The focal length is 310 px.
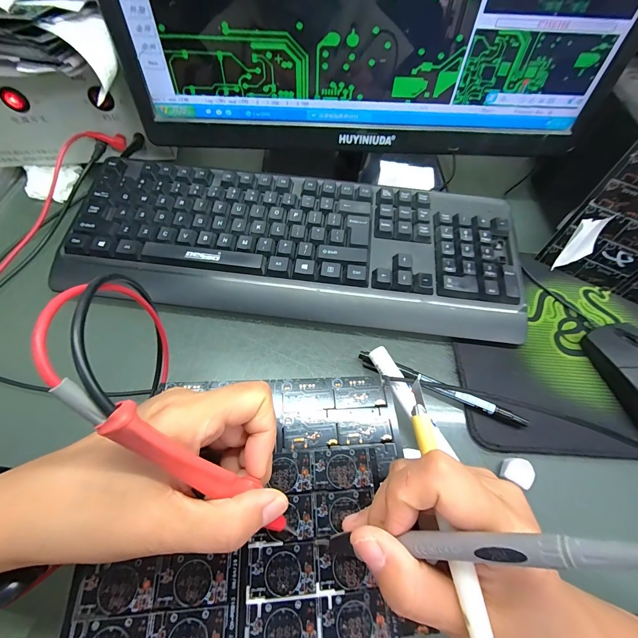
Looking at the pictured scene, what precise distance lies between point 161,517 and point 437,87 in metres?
0.38

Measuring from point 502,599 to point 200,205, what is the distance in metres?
0.35

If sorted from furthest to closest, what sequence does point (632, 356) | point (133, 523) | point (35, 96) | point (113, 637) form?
point (35, 96)
point (632, 356)
point (113, 637)
point (133, 523)

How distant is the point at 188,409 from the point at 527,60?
38.2cm

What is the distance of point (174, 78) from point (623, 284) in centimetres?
47.8

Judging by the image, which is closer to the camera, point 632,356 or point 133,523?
point 133,523

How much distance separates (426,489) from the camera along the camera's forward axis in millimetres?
130

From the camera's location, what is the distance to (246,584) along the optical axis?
0.17m

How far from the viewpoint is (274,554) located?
174 millimetres

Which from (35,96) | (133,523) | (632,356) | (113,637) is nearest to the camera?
(133,523)

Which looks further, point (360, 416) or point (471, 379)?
point (471, 379)

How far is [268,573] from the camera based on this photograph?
170 mm

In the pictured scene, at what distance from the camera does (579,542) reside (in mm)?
101

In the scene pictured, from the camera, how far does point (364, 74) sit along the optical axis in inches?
11.03

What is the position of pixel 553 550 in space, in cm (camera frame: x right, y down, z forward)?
(7.8, 7.7, 10.4)

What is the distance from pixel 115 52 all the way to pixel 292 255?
0.23 m

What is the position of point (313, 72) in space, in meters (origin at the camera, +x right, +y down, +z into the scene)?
(-0.005, -0.219, 0.278)

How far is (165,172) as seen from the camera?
329mm

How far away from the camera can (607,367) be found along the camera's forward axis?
0.27 m

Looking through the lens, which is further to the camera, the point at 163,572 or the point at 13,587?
the point at 163,572

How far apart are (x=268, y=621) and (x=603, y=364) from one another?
0.32 meters

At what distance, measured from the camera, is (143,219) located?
306mm

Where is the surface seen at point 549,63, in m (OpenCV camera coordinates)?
(0.201, -0.223, 0.273)
